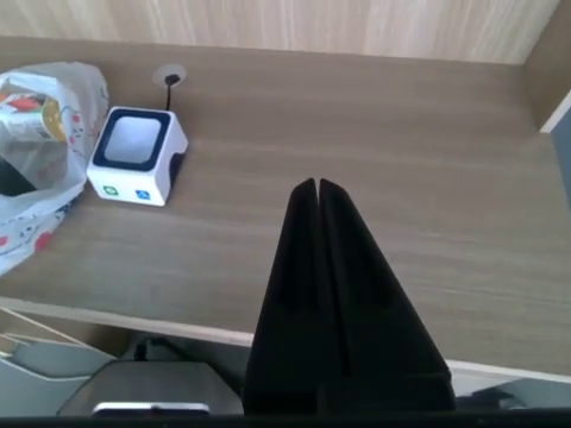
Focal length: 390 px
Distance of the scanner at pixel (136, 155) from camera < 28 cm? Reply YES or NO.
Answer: NO.
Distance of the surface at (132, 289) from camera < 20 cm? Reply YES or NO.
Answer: NO.
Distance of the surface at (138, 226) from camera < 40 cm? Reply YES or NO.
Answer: NO.
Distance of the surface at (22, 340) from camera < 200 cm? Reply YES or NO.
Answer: YES.
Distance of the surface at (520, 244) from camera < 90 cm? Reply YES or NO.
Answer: YES.
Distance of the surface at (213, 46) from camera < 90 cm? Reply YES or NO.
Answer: YES.
